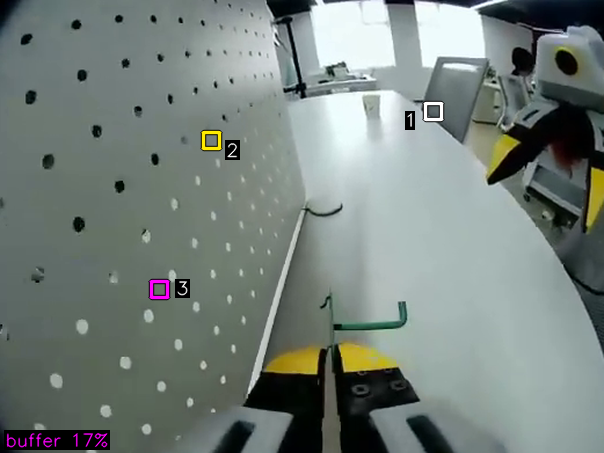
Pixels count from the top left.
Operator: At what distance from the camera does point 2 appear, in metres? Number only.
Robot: 0.148
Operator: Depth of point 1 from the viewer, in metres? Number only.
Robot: 0.866
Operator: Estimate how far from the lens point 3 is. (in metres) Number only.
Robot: 0.101
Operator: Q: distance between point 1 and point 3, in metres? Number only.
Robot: 1.120
